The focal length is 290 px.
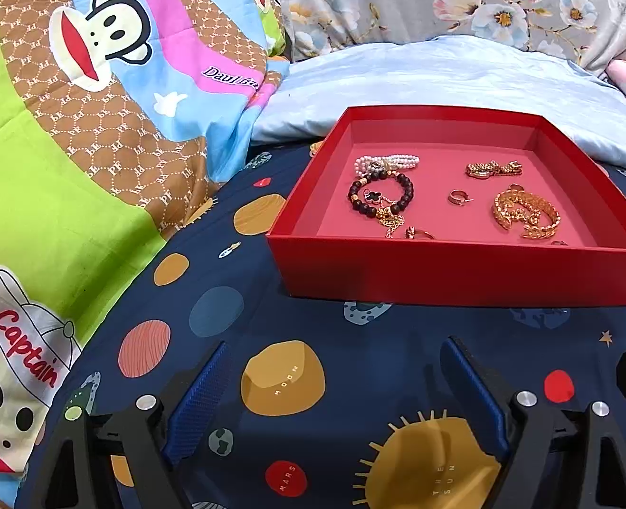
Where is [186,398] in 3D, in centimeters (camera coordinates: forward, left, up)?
(7.3, 3.8, -4.2)

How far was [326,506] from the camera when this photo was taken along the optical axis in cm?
8.9

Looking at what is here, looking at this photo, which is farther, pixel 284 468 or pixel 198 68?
pixel 198 68

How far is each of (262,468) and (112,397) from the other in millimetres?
118

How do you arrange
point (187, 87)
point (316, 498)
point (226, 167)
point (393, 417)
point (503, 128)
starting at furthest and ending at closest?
point (187, 87), point (226, 167), point (503, 128), point (393, 417), point (316, 498)

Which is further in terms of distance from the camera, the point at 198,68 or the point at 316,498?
the point at 198,68

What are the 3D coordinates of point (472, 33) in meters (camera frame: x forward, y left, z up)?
(0.702, -0.548, 0.800)

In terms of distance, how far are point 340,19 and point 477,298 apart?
111.4 centimetres

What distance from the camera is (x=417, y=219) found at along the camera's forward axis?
0.695ft

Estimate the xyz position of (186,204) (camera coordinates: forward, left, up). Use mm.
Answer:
(304, 143, 56)

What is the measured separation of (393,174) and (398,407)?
0.679 ft

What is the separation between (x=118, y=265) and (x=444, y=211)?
0.948 feet

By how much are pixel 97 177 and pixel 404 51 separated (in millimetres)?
926

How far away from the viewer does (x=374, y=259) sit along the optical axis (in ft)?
0.46

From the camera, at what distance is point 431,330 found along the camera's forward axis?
0.14 m

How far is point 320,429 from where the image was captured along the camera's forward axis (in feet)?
0.39

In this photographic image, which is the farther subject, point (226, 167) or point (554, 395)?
point (226, 167)

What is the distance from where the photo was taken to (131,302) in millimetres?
212

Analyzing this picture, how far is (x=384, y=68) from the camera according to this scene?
56.7cm

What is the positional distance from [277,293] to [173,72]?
444 millimetres

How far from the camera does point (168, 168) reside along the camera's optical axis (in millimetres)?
302

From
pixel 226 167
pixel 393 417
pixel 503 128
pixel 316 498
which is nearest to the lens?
pixel 316 498

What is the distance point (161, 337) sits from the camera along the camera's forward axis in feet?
0.58
